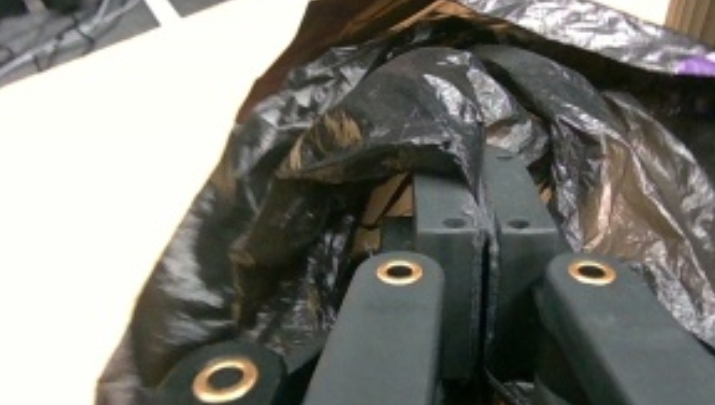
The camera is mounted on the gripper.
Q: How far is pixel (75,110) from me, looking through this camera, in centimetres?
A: 41.9 cm.
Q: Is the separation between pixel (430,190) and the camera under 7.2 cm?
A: No.
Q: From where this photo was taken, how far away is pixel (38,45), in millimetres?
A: 1810 mm.
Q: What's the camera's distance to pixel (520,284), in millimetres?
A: 81 mm.
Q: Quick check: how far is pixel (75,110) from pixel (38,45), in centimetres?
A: 166.2 cm.
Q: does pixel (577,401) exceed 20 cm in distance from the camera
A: No.
